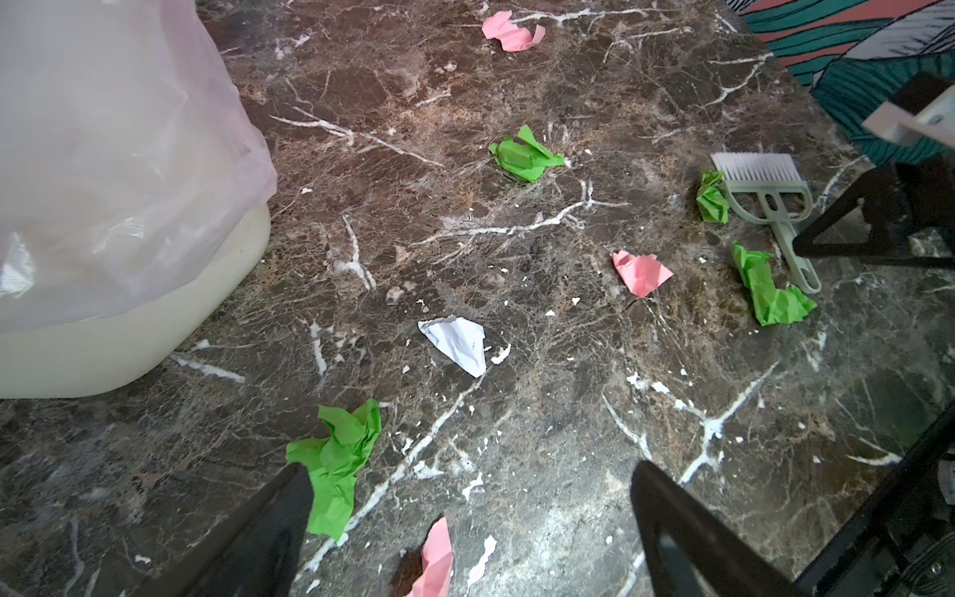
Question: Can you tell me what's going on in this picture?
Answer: Crumpled bits of green, pink and white paper are scattered over a dark marbled surface, with a small brush on the right and a pale bin with a plastic liner on the left.

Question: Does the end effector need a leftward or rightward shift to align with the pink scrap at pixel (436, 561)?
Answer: left

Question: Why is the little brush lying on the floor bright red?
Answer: It isn't red; the brush is a pale grey-green with light bristles.

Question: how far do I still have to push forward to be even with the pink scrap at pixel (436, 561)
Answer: 6.3 cm

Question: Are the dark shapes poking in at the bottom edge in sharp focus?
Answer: No, they look blurry, while the surface behind them is much clearer.

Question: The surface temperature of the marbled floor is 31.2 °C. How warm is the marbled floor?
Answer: The marbled floor is at 31.2 °C.

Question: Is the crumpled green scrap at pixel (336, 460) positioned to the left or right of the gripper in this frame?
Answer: left

